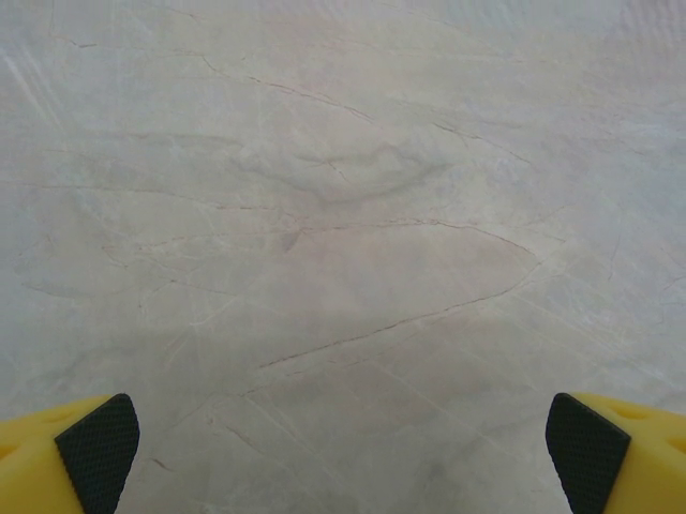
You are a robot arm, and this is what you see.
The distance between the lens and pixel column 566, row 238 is 7.1 inches.
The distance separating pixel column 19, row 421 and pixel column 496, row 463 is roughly 4.9 inches.
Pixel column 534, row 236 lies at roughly 7.0 inches from the camera.
